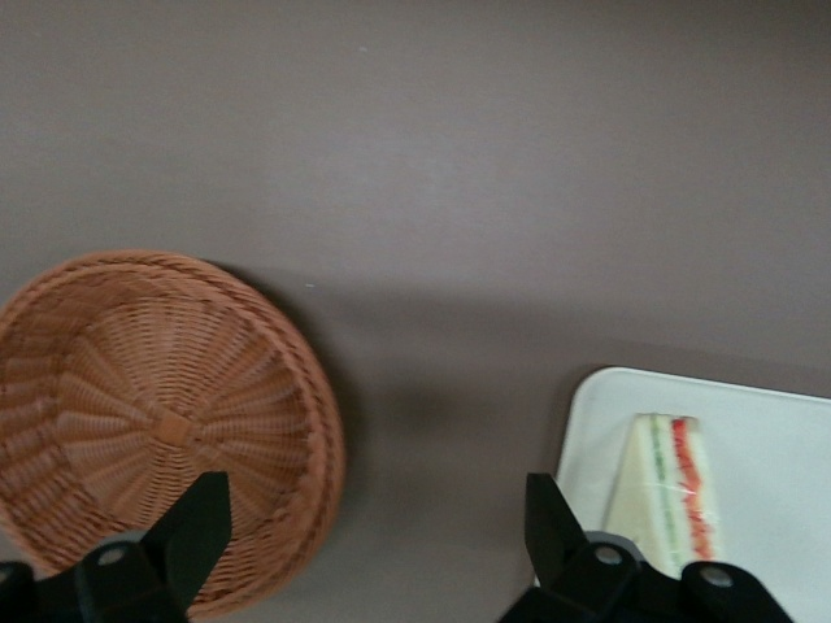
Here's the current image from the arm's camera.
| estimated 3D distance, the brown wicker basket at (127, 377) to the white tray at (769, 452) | 52.5 cm. |
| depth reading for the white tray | 40.2 cm. |
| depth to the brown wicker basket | 41.3 cm. |
